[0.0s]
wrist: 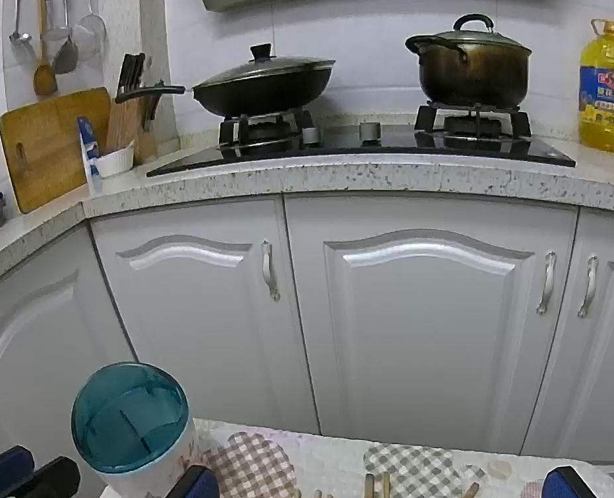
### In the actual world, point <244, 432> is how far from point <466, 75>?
around 688 millimeters

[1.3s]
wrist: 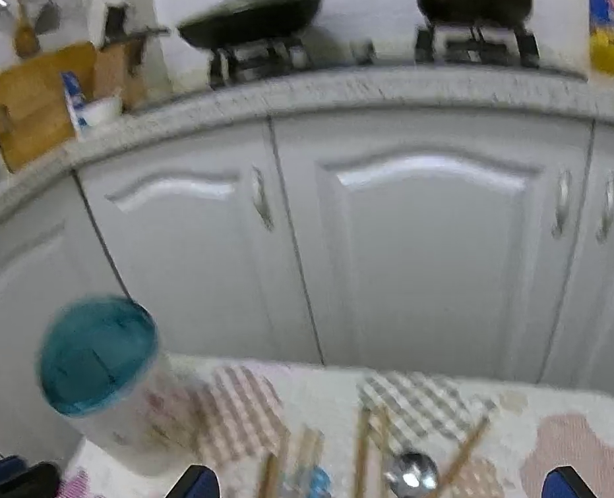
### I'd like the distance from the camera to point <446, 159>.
around 531 millimeters

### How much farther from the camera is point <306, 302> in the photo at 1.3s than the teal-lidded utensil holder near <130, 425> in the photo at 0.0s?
384 millimeters

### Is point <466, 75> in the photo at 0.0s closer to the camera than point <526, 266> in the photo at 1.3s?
no

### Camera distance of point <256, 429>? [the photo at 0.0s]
around 456 millimeters

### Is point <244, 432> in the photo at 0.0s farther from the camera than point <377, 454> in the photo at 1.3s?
yes

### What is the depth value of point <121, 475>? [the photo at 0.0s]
around 281 millimeters

